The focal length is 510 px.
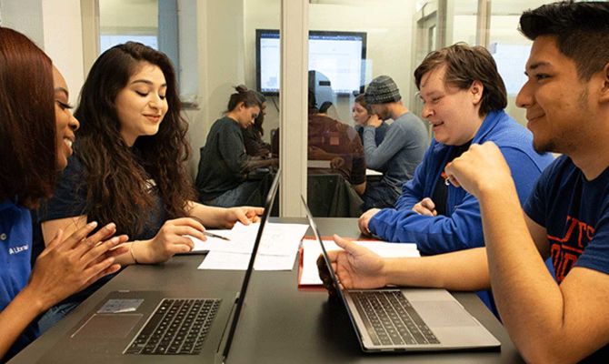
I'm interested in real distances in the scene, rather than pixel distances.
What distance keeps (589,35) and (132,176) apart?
141 cm

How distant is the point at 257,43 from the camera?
306 centimetres

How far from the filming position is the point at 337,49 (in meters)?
3.10

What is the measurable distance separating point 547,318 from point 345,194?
2454 millimetres

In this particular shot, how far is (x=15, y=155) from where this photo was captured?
1090 mm

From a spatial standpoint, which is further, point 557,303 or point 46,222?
point 46,222

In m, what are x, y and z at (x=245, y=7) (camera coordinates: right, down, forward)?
(-0.35, -1.03, 3.04)

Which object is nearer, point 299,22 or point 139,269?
point 139,269

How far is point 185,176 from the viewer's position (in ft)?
6.88

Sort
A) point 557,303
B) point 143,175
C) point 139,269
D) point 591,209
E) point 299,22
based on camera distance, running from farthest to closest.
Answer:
point 299,22
point 143,175
point 139,269
point 591,209
point 557,303

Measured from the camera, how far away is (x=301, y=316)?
1.03 meters

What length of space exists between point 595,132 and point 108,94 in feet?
5.12

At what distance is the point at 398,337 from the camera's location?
36.0 inches

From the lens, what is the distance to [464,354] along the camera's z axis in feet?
2.88

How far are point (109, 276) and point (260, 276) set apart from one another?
50 centimetres

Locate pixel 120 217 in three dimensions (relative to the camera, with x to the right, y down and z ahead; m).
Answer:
(-0.60, 0.11, 1.68)

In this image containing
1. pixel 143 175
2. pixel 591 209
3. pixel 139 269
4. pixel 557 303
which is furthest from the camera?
pixel 143 175

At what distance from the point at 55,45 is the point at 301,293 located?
96.2 inches

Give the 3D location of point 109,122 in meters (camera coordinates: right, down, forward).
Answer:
(-0.70, -0.21, 1.84)

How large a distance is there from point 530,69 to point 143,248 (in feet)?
3.52

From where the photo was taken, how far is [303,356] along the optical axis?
861 millimetres

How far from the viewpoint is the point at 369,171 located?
10.6ft

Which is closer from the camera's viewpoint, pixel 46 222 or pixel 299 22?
pixel 46 222
